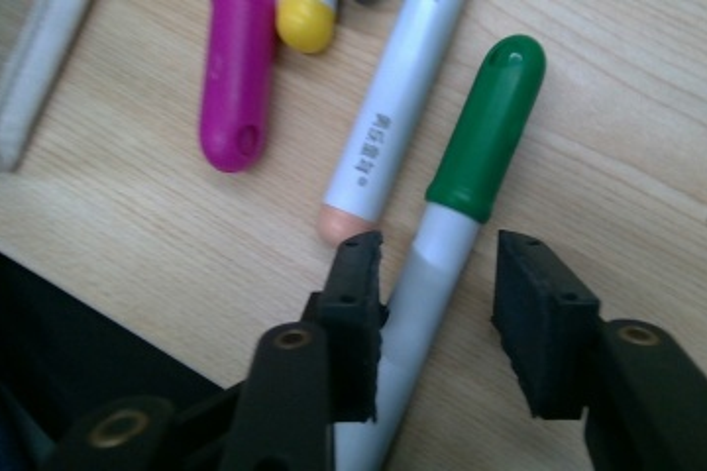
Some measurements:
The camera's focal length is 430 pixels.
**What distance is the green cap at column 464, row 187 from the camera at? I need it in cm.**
The camera is 10.6 cm from the green cap at column 464, row 187.

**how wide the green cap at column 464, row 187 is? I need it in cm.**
Around 1.6 cm, I'd say.

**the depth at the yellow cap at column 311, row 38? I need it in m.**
About 0.111 m from the camera.

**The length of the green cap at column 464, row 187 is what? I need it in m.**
About 0.046 m, I think.

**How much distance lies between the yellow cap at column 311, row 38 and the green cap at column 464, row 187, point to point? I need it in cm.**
My estimate is 5.6 cm.

